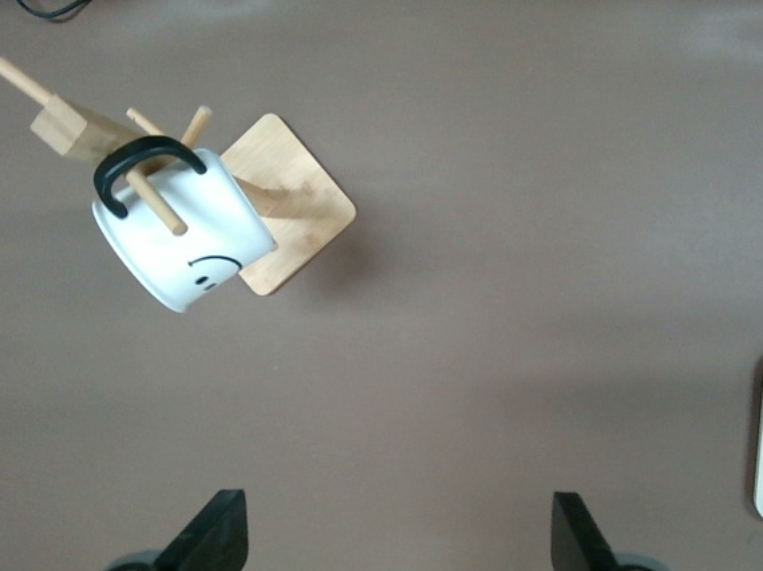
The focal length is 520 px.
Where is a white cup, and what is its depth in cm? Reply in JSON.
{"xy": [180, 268], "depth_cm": 34.5}
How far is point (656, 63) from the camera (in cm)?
59.5
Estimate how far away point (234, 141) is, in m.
0.626
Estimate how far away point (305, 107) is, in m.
0.619
